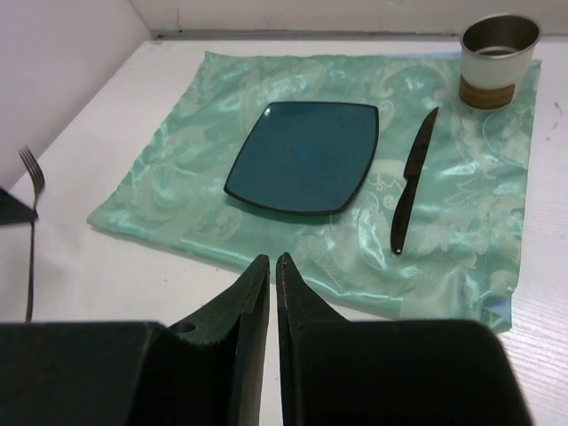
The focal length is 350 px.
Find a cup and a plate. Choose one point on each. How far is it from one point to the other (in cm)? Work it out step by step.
Cup: pixel (498, 44), depth ≈ 41.0 cm
Plate: pixel (304, 159), depth ≈ 45.4 cm
Offset in the image plane ≈ 26.1 cm
Depth offset = 45.4 − 41.0 = 4.4 cm
Total distance = √(offset in the image plane² + depth offset²) = √(26.1² + 4.4²) = 26.5 cm
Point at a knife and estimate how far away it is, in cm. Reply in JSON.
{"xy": [413, 169], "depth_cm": 41.4}
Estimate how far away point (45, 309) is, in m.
0.48
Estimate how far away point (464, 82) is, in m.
0.42
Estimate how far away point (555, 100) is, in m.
0.41
